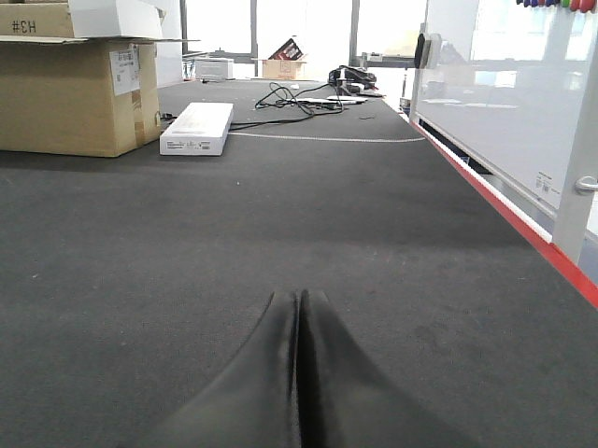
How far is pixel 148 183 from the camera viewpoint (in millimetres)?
856

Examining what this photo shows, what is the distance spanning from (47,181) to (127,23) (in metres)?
0.335

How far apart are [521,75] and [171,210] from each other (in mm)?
636

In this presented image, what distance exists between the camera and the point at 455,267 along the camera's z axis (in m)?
0.567

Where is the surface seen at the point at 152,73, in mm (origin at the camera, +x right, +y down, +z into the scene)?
(-362, -338, 1159)

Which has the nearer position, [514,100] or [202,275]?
[202,275]

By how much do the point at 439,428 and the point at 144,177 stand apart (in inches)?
34.89

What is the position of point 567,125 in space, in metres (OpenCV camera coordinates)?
(0.372, -0.116, 0.648)

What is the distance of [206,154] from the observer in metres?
1.063

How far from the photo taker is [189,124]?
116.8 cm

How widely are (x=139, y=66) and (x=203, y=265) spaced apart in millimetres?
713

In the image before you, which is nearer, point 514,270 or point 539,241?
point 514,270

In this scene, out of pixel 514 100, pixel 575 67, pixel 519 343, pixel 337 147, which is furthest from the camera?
pixel 337 147

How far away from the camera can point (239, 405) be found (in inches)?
2.68

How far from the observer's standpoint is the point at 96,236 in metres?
0.624

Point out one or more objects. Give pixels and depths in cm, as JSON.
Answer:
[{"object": "cardboard box", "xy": [65, 92], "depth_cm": 97.2}, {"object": "white box", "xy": [195, 128], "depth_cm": 113.4}, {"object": "red rail", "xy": [524, 225], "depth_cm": 70.2}]

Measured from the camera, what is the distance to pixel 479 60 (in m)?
1.048

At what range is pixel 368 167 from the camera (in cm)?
101.3
